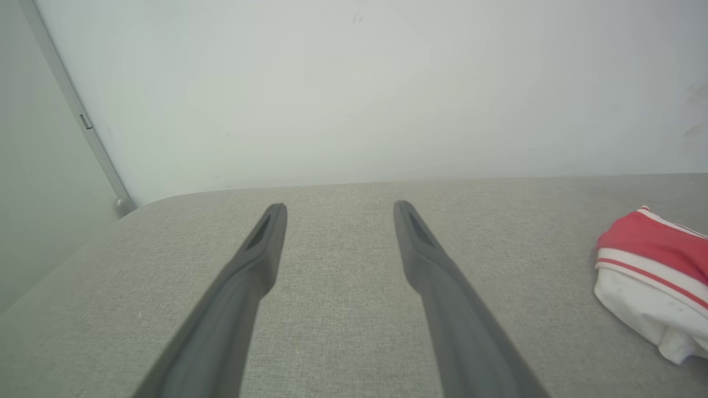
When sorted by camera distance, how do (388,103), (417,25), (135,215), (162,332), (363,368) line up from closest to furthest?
(363,368), (162,332), (135,215), (417,25), (388,103)

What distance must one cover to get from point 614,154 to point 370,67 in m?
0.61

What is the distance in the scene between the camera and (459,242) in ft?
0.97

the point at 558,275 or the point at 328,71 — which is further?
the point at 328,71

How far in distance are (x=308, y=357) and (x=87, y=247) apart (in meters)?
0.37

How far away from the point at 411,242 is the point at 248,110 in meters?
0.61

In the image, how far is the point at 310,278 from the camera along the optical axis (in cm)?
26.4

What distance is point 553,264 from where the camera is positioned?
0.26 m

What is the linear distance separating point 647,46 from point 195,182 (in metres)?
1.06

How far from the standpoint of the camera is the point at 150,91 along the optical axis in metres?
0.59

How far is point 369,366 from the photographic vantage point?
0.19m

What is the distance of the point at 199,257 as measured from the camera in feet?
1.00

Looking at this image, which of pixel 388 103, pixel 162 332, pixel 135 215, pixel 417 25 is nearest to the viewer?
pixel 162 332

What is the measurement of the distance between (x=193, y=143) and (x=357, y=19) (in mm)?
470

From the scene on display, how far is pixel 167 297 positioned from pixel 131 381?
7.9 cm

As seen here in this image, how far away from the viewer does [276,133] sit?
24.66 inches

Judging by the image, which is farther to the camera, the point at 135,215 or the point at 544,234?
the point at 135,215

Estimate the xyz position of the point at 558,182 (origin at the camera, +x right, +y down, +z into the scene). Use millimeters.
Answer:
(323, -12, 416)

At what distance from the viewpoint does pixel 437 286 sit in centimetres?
6.8

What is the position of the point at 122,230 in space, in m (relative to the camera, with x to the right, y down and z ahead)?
(-0.341, 0.060, 0.385)

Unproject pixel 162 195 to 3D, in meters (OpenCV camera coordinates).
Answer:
(-0.525, 0.017, 0.728)

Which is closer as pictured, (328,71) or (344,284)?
(344,284)

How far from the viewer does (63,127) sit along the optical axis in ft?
1.83
